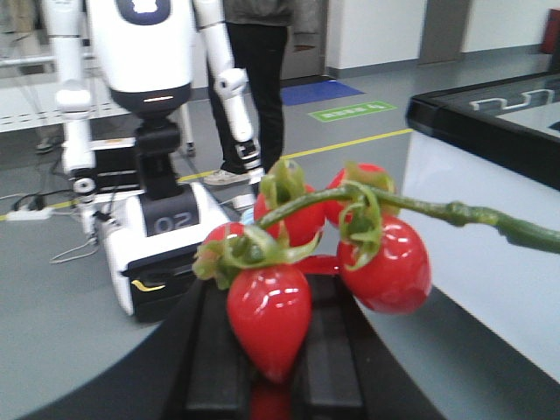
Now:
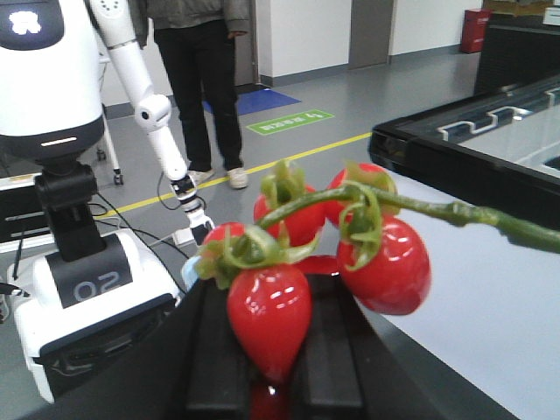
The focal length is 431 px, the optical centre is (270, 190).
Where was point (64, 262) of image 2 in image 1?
[150, 200]
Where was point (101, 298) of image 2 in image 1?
[175, 233]
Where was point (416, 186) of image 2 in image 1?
[443, 148]
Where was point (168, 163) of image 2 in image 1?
[237, 126]
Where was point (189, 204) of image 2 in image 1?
[251, 163]
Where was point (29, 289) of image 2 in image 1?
[120, 221]
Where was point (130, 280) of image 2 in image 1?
[198, 222]
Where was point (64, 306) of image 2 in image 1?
[147, 235]
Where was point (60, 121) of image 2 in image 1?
[159, 82]
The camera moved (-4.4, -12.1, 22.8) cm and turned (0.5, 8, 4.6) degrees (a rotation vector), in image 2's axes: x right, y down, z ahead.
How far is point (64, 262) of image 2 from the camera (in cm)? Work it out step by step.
Match in image 1: (150, 200)
Lens distortion: small
Without the rotation = (150, 200) rotated by (-0.5, -8, -4.6) degrees = (84, 217)
Parallax in y = 217 - 262 = -45 px
Pixels from centre = 217 - 190 = 27 px
Depth = (focal length × move down - pixels from centre × move ahead) / parallax = (431 × (-12.1) - 27 × 22.8) / (-45) = (-5215.1 - 615.6) / (-45) = -5830.7 / (-45) = 129.6 cm
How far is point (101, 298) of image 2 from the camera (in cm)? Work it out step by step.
Match in image 1: (175, 233)
Lens distortion: small
Without the rotation = (175, 233) rotated by (-0.5, -8, -4.6) degrees = (114, 249)
Parallax in y = 249 - 298 = -49 px
Pixels from centre = 249 - 190 = 59 px
Depth = (focal length × move down - pixels from centre × move ahead) / parallax = (431 × (-12.1) - 59 × 22.8) / (-49) = (-5215.1 - 1345.2) / (-49) = -6560.3 / (-49) = 133.9 cm
